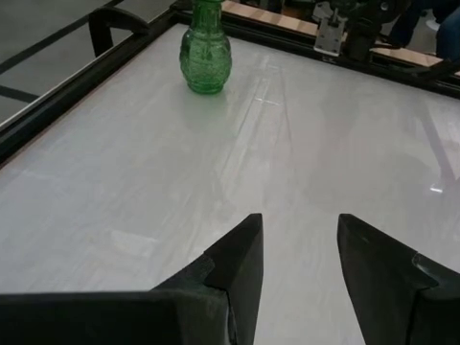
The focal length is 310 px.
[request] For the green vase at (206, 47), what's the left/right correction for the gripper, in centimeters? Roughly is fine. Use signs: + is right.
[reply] -10
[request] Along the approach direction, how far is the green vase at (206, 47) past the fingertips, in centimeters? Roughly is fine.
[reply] 35
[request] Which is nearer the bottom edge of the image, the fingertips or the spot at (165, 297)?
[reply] the spot at (165, 297)
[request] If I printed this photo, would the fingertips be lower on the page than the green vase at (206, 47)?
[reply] yes
